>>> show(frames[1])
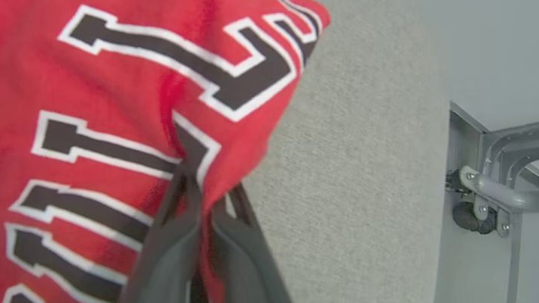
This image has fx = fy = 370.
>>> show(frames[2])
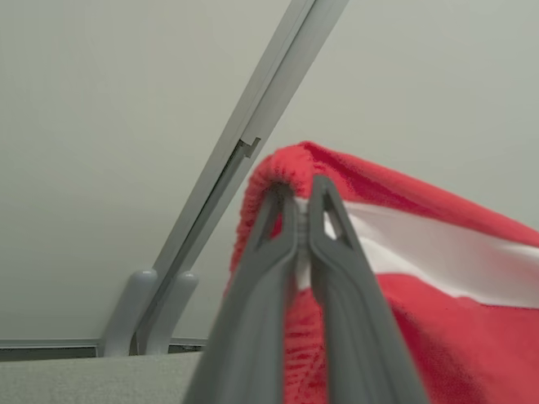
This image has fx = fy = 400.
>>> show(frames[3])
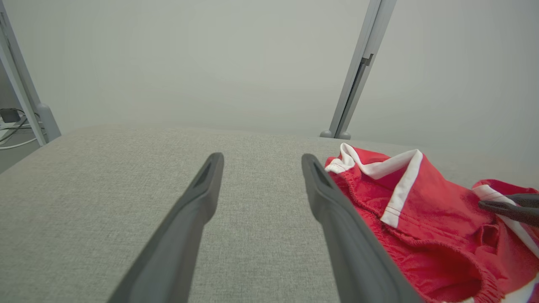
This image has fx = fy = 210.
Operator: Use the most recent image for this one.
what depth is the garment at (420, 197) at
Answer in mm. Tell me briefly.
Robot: Around 212 mm.
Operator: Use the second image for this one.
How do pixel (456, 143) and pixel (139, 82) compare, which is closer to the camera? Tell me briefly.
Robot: Pixel (139, 82), I think.
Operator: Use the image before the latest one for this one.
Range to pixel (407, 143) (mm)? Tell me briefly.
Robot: Approximately 667 mm.
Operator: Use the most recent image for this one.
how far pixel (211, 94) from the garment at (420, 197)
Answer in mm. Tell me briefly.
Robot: Close to 593 mm.
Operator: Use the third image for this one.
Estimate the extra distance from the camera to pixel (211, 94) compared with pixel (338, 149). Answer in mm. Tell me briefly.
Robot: 268 mm.
